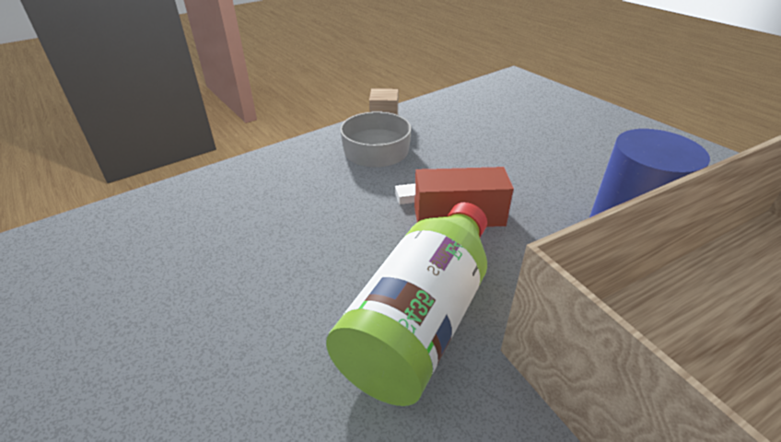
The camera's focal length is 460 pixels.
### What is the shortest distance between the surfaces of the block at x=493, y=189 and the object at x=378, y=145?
3 in.

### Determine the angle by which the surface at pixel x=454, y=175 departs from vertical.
90 deg.

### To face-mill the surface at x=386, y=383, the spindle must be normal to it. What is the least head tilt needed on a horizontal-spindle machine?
0 deg.

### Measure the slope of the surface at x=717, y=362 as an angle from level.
0 deg.

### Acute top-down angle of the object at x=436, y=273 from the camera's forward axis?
29 deg.

